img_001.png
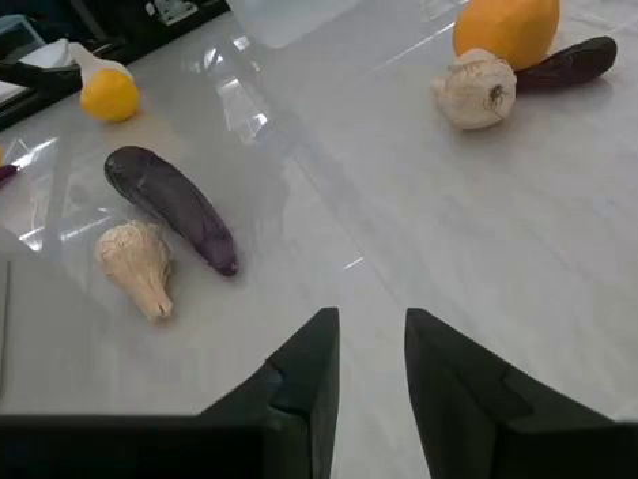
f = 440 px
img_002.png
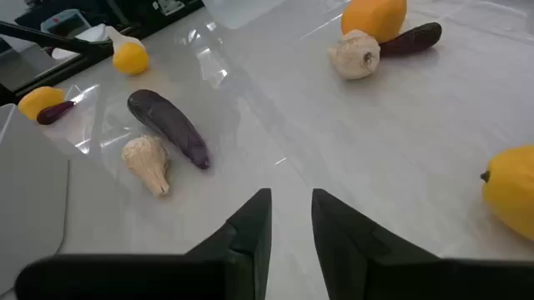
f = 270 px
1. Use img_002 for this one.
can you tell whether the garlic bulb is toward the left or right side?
Right.
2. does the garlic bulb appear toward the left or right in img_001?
Left.
